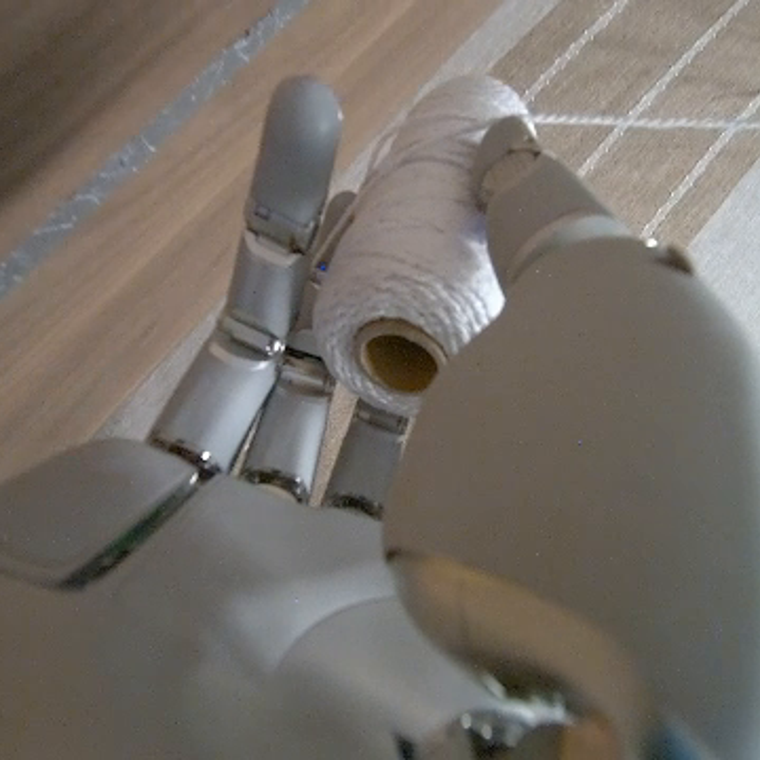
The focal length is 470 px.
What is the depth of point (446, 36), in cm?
49.6
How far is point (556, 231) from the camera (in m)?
0.081
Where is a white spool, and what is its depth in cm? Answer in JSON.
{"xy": [408, 302], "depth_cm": 10.1}
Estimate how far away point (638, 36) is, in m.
0.598
